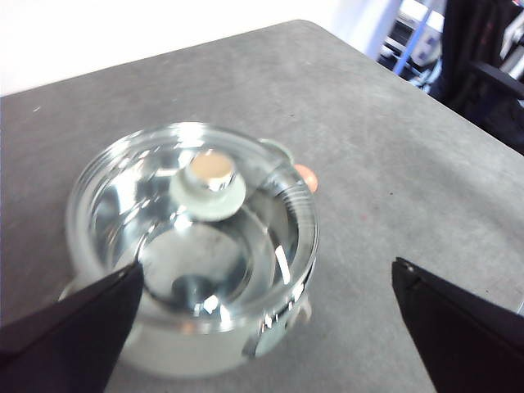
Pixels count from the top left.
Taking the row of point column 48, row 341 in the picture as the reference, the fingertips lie above it.
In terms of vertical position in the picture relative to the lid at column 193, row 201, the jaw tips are further down.
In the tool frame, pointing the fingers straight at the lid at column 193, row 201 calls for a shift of 6.6 cm left and 4.7 cm down.
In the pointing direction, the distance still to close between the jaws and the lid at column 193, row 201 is 19.2 cm.
